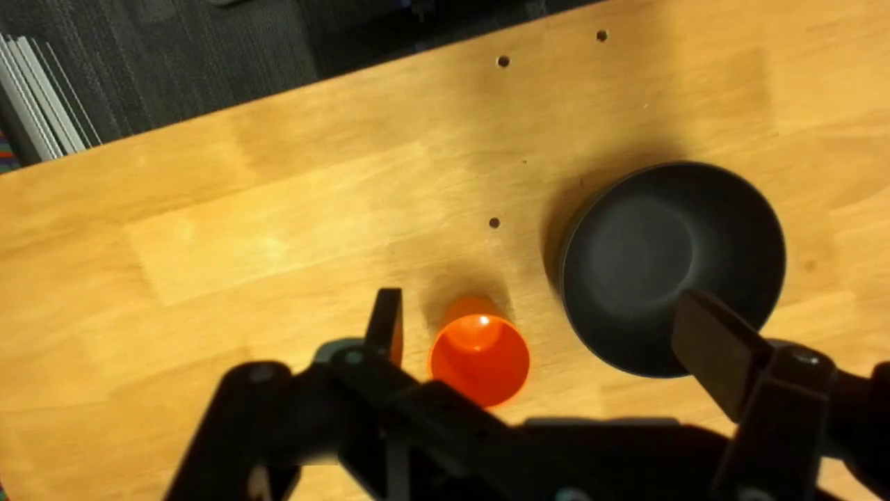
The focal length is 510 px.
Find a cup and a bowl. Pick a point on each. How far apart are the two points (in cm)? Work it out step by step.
Cup: pixel (480, 358), depth ≈ 46.9 cm
Bowl: pixel (640, 251), depth ≈ 45.4 cm
Gap across the image ≈ 17.2 cm
Depth gap = 46.9 − 45.4 = 1.5 cm
Distance = √(gap across the image² + depth gap²) = √(17.2² + 1.5²) = 17.3 cm
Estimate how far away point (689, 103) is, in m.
0.430
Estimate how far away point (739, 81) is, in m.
0.427
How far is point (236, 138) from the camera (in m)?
0.432
